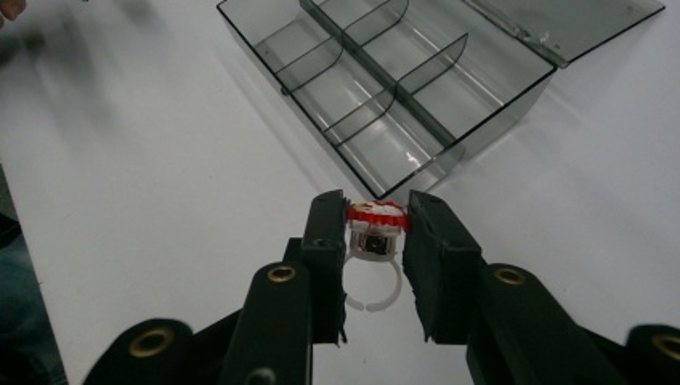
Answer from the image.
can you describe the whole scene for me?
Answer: two black gripper fingers reach in from the bottom, with a small pale ring with a red and white top between their tips. behind it, a smoky see-through box with dividers sits open on a white surface. there's something blurry in the top left corner and a dark area along the lower left edge.
Who's farther from the camera here, the spot at pixel (514,175) or the spot at pixel (31,159)?
Answer: the spot at pixel (31,159)
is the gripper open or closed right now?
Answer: closed around a small ring
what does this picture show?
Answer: a black gripper holding a little toy-like ring in front of an open, see-through divided box on a white surface.
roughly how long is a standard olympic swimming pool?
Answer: 50 meters
